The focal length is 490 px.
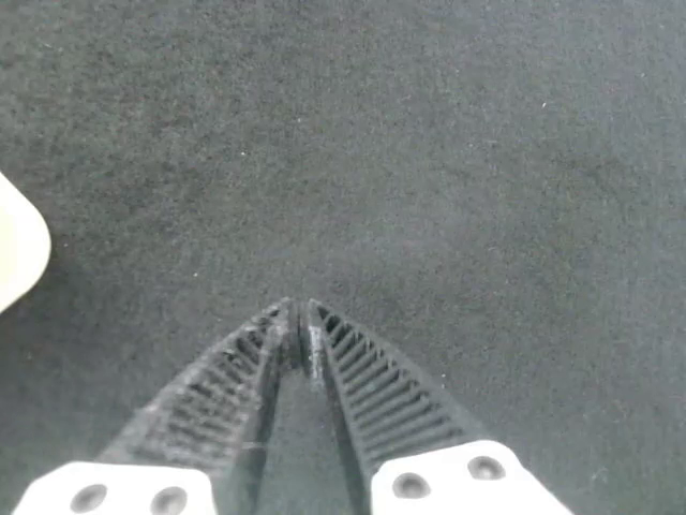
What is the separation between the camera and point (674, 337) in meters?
0.186

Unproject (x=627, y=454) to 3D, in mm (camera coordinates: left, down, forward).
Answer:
(-105, 74, 176)

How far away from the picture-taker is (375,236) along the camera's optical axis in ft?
0.565

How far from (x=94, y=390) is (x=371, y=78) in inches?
5.56

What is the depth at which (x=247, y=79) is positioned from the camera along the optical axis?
0.173 metres

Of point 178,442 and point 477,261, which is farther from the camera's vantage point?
point 477,261

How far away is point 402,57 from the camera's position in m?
0.184

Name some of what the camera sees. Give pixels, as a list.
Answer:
- basket (15, 253)

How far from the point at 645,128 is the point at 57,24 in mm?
223

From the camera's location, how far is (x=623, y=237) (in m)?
0.188

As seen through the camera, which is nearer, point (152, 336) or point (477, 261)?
point (152, 336)

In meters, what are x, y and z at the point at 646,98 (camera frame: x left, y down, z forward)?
(-0.126, -0.062, 0.199)

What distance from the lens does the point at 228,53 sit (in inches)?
6.82

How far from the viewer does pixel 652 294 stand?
0.613ft

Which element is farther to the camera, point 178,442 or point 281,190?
point 281,190

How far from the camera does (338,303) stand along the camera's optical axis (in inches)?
6.57

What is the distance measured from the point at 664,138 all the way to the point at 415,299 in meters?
0.125

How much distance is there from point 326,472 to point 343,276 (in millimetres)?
64
